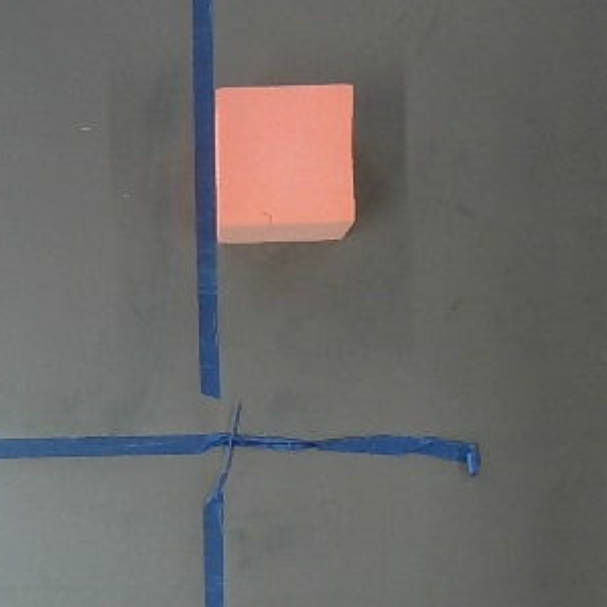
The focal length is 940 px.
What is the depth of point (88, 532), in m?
0.482
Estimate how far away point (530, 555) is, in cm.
48.1
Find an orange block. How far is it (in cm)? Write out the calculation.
Position in the image: (287, 161)
Endpoints: (215, 165), (353, 163)
Span in pixels = √((353 − 215)² + (165 − 163)²) = 138 px
Real span ≈ 6.1 cm
Depth = focal length × real span ÷ span in pixels = 940 × 6.1 ÷ 138 = 41.6 cm
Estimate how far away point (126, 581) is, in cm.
48.3
